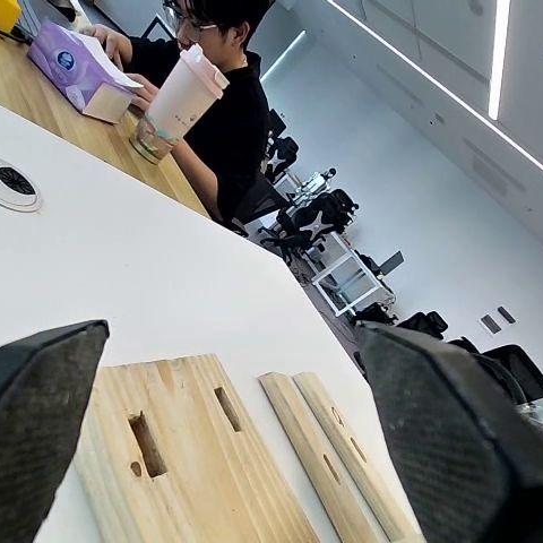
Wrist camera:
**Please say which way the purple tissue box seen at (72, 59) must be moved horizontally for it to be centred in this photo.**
right

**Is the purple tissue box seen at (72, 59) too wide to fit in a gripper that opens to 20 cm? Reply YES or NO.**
NO

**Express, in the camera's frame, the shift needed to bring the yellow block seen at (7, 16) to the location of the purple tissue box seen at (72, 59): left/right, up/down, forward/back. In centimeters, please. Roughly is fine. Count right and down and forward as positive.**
+8, +5, +3

